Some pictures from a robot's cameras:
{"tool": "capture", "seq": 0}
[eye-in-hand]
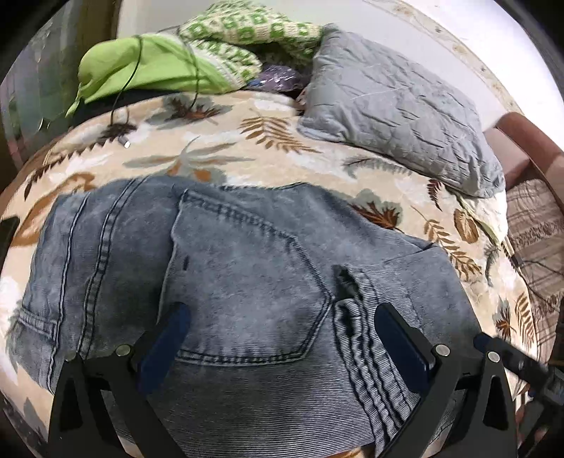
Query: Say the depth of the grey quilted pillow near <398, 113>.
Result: I'd say 352 mm.
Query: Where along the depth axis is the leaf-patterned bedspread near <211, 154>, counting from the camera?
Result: The camera is 268 mm from the leaf-patterned bedspread near <211, 154>.
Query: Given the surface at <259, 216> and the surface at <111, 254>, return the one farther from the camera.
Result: The more distant is the surface at <259, 216>.
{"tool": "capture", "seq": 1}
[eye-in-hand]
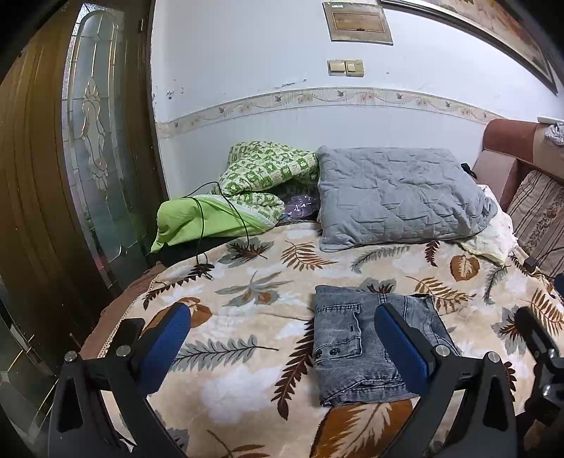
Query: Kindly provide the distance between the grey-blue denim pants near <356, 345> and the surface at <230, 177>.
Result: About 616 mm.
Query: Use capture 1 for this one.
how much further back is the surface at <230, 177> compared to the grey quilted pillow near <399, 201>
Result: 114 mm.
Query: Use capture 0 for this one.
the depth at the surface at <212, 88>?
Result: The surface at <212, 88> sits about 351 mm away.
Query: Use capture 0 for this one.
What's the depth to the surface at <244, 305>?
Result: The depth is 133 mm.
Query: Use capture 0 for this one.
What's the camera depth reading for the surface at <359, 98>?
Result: 349 mm from the camera.
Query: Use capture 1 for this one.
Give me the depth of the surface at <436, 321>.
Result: 295 mm.
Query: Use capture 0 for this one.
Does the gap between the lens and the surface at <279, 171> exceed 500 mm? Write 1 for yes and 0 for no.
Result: 0
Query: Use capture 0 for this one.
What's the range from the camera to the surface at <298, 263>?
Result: It's about 165 mm away.
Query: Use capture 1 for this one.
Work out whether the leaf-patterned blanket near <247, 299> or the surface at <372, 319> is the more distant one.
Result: The leaf-patterned blanket near <247, 299> lies farther out.
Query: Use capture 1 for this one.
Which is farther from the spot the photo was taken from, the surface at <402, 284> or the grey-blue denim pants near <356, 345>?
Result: The surface at <402, 284> is the farther one.
